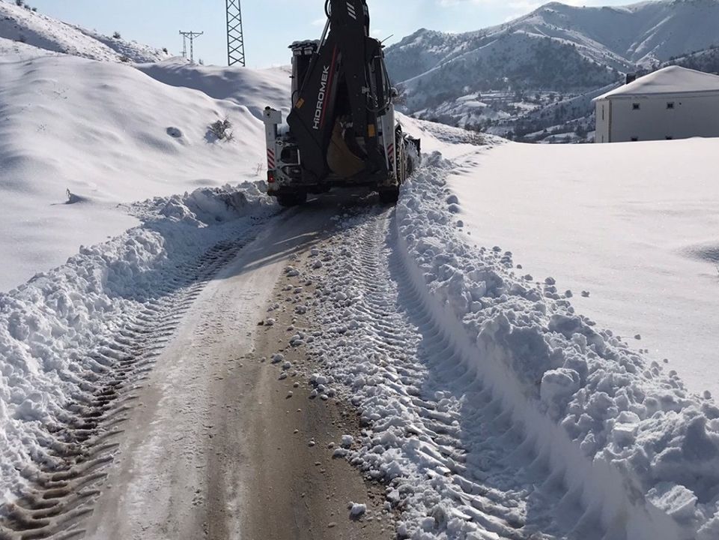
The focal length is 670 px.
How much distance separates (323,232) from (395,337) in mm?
5462

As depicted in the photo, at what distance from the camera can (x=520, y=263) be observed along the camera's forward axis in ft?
28.0

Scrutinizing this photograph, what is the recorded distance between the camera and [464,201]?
1360 cm

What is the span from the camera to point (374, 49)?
1420cm

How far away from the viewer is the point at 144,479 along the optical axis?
431 cm

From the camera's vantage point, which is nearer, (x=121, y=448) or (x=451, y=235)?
(x=121, y=448)

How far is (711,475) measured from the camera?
3.32 metres

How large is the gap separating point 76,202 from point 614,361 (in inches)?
416

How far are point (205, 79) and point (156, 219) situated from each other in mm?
28147

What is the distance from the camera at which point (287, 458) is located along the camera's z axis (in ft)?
14.9

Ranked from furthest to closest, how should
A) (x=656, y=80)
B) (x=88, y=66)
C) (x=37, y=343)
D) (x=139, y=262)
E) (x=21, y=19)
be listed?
(x=21, y=19) → (x=656, y=80) → (x=88, y=66) → (x=139, y=262) → (x=37, y=343)

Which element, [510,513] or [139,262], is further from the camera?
[139,262]

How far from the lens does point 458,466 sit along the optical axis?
4.29 m

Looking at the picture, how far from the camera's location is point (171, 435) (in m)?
4.84

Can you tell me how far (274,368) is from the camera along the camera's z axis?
596 centimetres

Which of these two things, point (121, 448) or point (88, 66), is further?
point (88, 66)

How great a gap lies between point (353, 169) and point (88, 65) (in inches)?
615

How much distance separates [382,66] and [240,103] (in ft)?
64.3

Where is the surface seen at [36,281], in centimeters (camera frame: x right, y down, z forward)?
(-361, 13, 743)

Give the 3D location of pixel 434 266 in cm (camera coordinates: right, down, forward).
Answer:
(90, -4, 797)

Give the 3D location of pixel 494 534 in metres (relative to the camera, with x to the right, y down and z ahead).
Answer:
(0.74, 1.45, 3.65)

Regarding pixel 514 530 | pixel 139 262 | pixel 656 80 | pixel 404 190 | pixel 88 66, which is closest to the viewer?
pixel 514 530

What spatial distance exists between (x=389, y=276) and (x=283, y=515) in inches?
199
